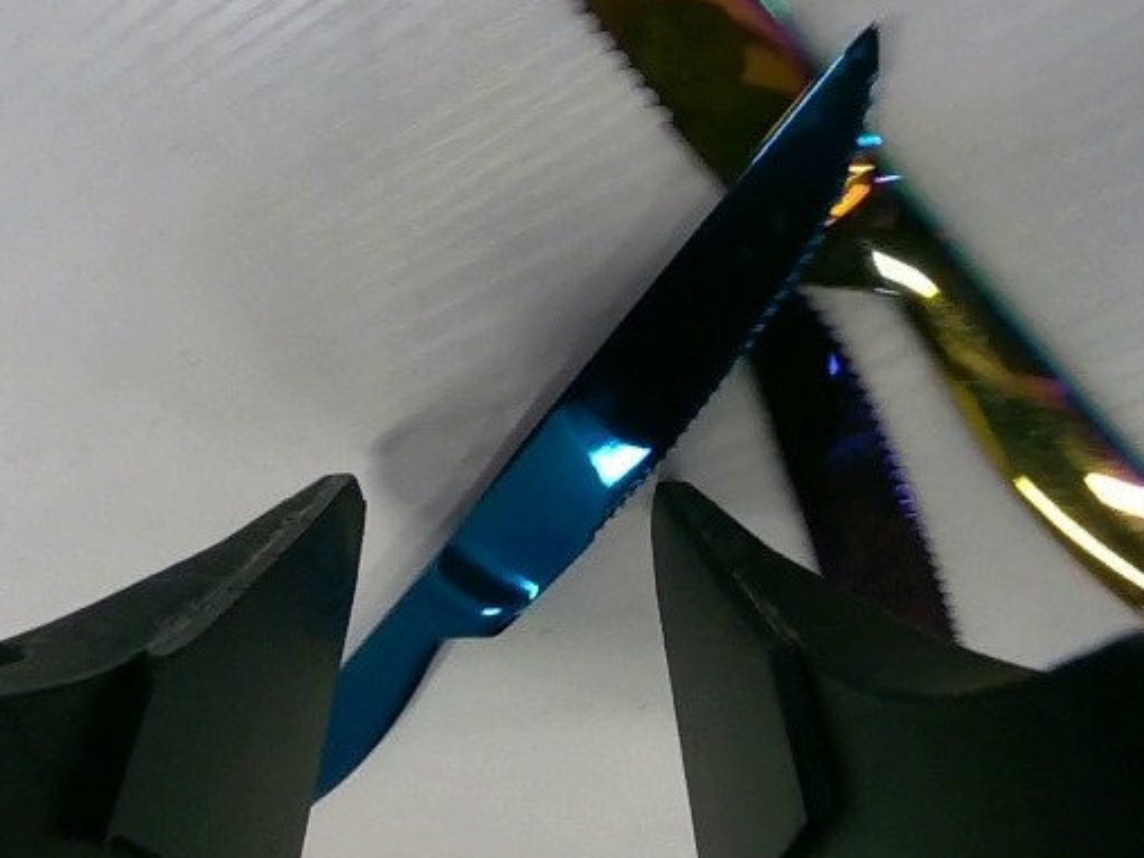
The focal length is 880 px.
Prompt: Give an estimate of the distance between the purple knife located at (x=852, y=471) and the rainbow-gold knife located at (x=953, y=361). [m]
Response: Estimated: 0.024m.

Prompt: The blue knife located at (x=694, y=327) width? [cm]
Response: About 1.9cm.

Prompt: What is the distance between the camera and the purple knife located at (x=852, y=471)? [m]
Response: Approximately 0.139m.

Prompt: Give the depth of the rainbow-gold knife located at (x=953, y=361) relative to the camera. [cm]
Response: Around 12.7cm.

